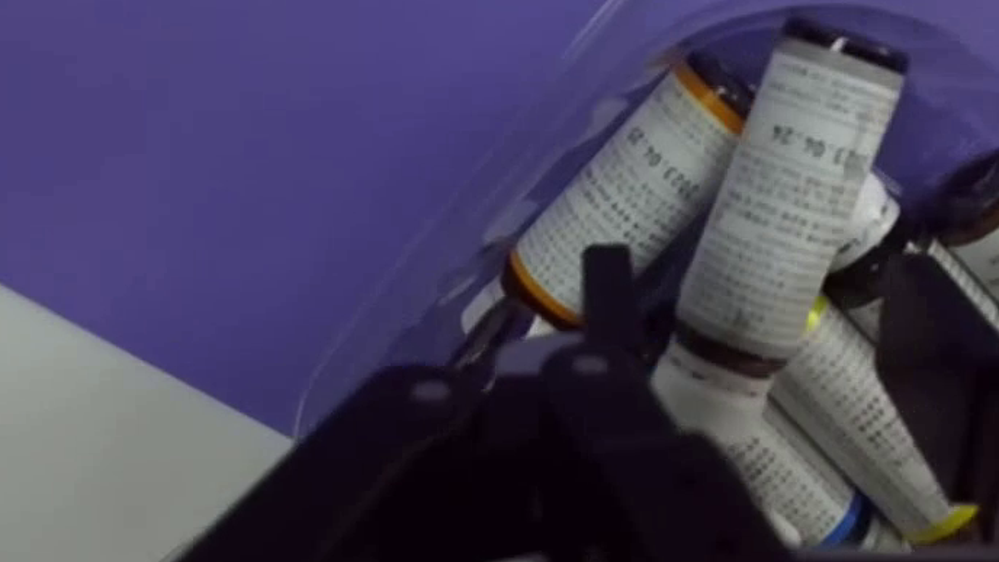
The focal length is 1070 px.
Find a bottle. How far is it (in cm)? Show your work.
Location: (774, 233)
Edges: (723, 369), (850, 38)
Span in pixels = √((850 − 723)² + (369 − 38)²) = 355 px
Physical span ≈ 6.6 cm
Depth = focal length × physical span / span in pixels = 1070 × 6.6 / 355 = 19.9 cm
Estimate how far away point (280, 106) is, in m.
0.24
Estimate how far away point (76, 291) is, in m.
0.26
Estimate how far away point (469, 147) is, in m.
0.24
